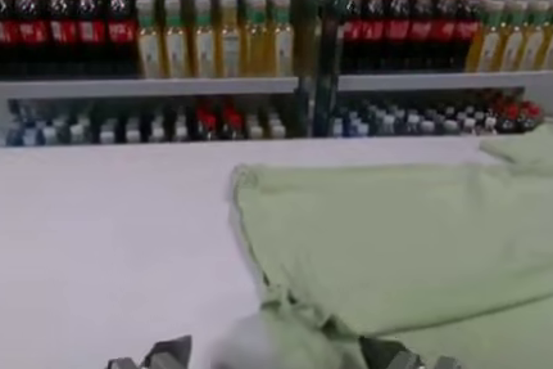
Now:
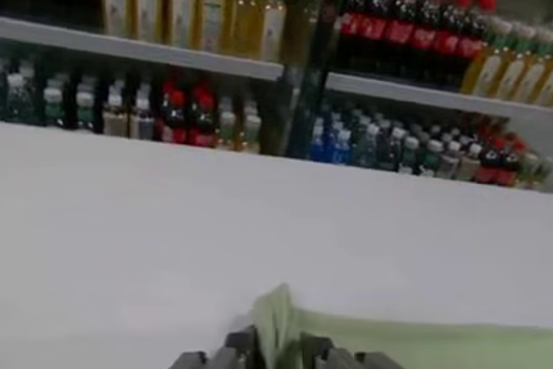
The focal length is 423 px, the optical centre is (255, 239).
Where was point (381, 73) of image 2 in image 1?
[388, 69]
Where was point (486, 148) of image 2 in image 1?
[502, 119]
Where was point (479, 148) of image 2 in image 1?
[494, 120]
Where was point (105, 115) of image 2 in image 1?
hidden
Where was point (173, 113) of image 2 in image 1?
[209, 135]
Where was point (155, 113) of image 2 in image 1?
[193, 137]
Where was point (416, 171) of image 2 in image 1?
hidden
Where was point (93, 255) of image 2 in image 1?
[184, 207]
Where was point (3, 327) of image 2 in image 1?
[143, 246]
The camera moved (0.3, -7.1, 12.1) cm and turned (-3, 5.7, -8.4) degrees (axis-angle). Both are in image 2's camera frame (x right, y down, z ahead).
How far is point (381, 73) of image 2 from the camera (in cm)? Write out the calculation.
Match in image 1: (388, 69)
Lens distortion: small
Without the rotation = (388, 69) rotated by (3, -5.7, 8.4) degrees = (370, 66)
Disparity in x = 370 − 381 = -11 px
Pixels from centre = 370 − 255 = 115 px
Depth = (focal length × move right − pixels from centre × move ahead) / disparity = (423 × 0.3 − 115 × 12.1) / (-11) = (126.9 − 1391.5) / (-11) = -1264.6 / (-11) = 115.0 cm
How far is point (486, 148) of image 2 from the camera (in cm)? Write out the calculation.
Match in image 1: (502, 119)
Lens distortion: small
Without the rotation = (502, 119) rotated by (3, -5.7, 8.4) degrees = (467, 135)
Disparity in x = 467 − 486 = -19 px
Pixels from centre = 467 − 255 = 212 px
Depth = (focal length × move right − pixels from centre × move ahead) / disparity = (423 × 0.3 − 212 × 12.1) / (-19) = (126.9 − 2565.2) / (-19) = -2438.3 / (-19) = 128.3 cm
